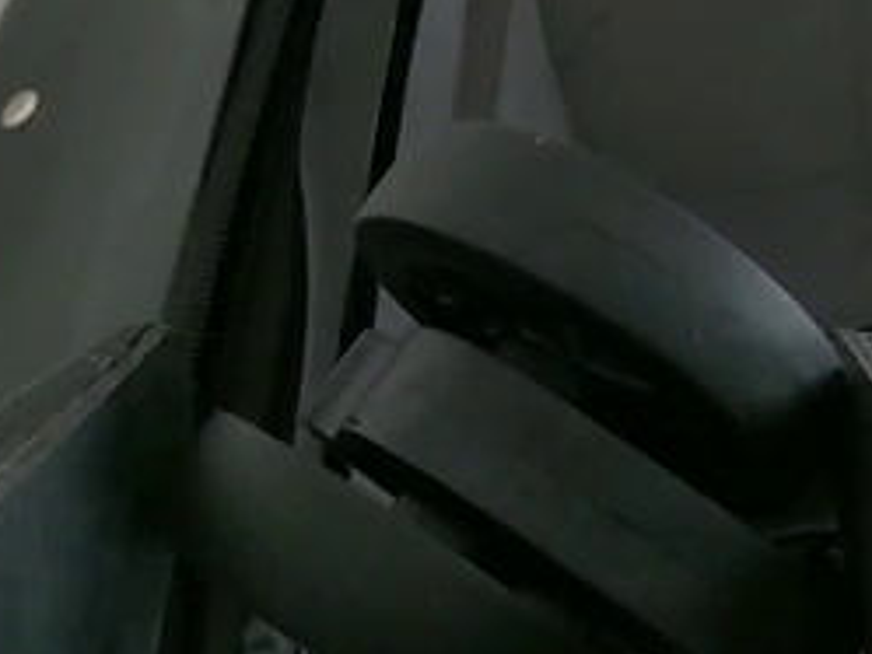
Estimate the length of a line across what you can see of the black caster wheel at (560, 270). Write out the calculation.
Actual size ~ 4.6 cm
Opposite edges: (397, 172), (820, 427)
Apparent size = sqrt((820 - 397)**2 + (427 - 172)**2) = 494 px
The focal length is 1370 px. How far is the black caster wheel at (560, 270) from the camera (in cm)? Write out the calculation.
Distance from the camera = focal length * actual size / apparent size = 1370 * 4.6 / 494 = 12.8 cm
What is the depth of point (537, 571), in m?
0.115
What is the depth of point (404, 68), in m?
0.222
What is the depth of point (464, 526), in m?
0.118
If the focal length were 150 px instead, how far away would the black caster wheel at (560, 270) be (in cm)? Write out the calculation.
Distance from the camera = focal length * actual size / apparent size = 150 * 4.6 / 494 = 1.4 cm
